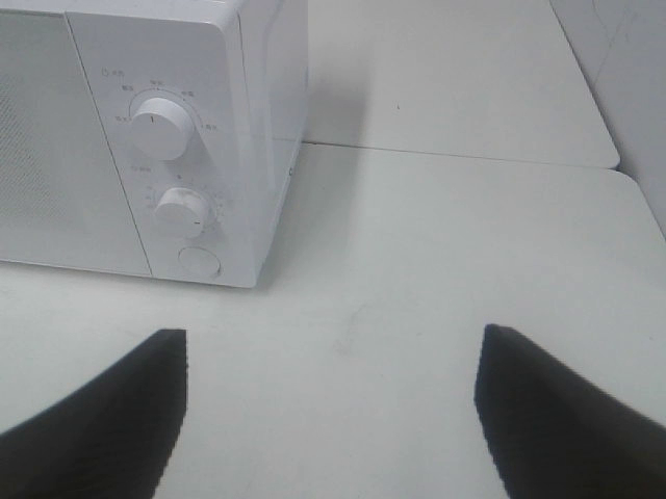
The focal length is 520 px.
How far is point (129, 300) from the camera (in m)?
0.455
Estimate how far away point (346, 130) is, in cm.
64.3
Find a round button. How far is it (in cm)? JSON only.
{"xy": [199, 261], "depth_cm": 42.9}
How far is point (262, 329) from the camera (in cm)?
43.8
